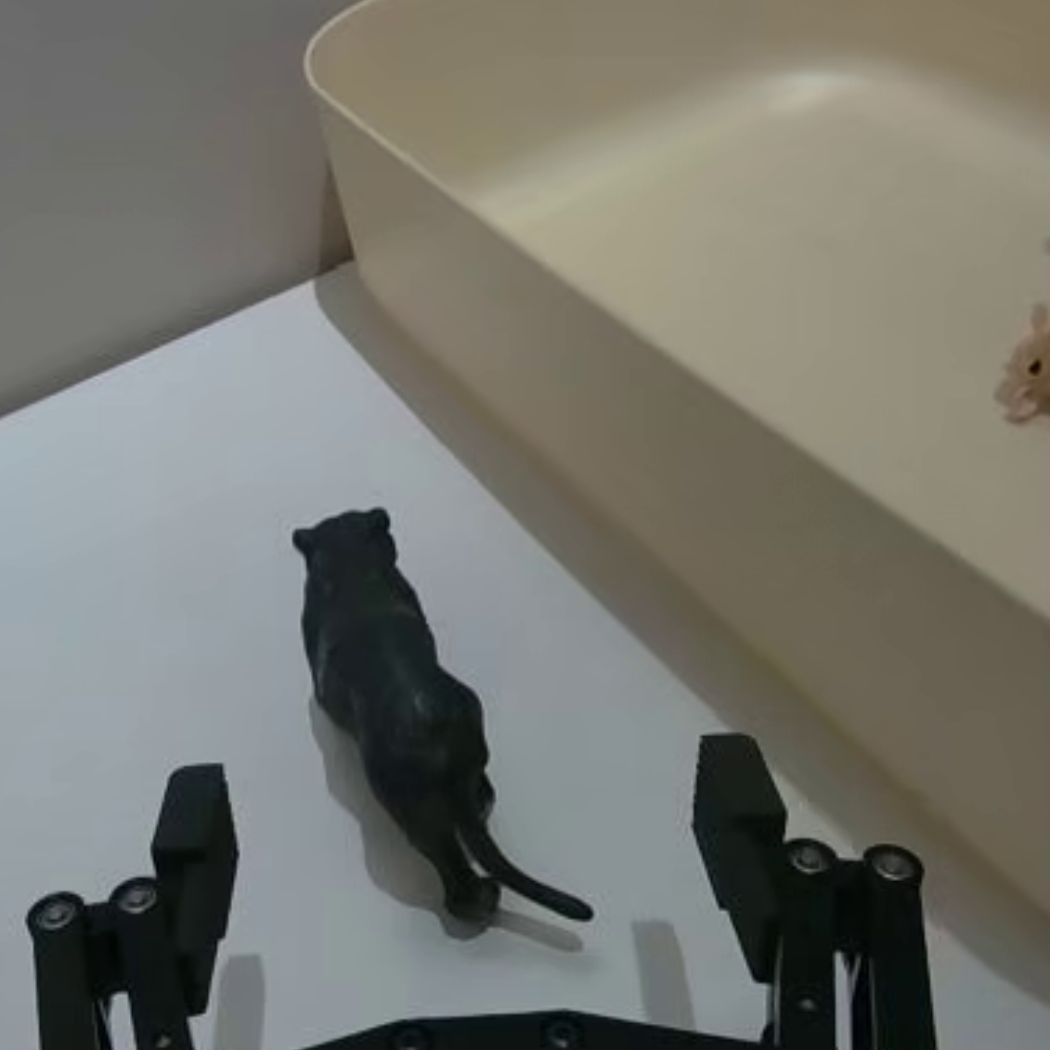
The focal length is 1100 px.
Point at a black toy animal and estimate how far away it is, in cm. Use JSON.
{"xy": [385, 689], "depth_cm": 22.3}
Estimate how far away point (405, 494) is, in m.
0.31
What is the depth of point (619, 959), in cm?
22.4
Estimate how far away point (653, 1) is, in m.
0.35
